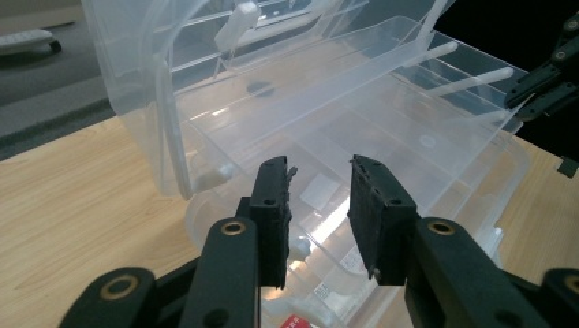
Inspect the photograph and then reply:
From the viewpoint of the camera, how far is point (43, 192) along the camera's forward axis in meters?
0.34

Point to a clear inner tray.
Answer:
(383, 115)

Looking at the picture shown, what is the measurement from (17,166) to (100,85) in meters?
1.23

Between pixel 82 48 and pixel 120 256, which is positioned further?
pixel 82 48

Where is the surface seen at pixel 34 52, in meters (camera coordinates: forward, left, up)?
(1.512, 1.306, 0.571)

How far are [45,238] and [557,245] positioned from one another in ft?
1.91

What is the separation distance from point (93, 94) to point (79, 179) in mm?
1218

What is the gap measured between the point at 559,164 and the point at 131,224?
0.62m

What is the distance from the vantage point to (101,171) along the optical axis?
0.37 metres

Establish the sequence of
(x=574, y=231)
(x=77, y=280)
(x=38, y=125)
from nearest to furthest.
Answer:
(x=77, y=280) → (x=574, y=231) → (x=38, y=125)

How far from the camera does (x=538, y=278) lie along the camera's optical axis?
0.33 metres

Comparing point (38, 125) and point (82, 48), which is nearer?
point (38, 125)

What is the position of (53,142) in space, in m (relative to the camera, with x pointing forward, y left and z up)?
(0.389, 0.311, 0.027)

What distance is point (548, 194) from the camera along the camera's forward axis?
1.360 feet

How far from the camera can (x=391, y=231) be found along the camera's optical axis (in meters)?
0.08

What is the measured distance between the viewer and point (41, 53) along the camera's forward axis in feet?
4.94

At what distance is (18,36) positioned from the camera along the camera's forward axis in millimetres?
1424

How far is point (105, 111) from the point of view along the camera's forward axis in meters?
1.28
